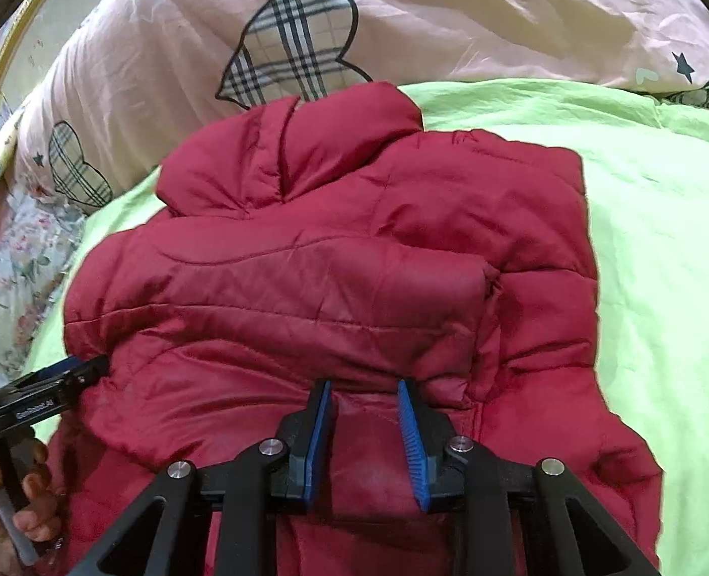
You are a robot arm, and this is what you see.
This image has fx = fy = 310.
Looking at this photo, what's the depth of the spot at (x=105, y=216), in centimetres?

Approximately 40.4 centimetres.

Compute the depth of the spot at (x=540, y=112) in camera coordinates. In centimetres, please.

Estimated at 23.2 centimetres.

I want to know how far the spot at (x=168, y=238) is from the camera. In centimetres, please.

The depth is 14.3 centimetres.

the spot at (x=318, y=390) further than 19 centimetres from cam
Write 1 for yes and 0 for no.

0

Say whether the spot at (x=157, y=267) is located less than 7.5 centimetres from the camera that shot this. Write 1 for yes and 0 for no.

0

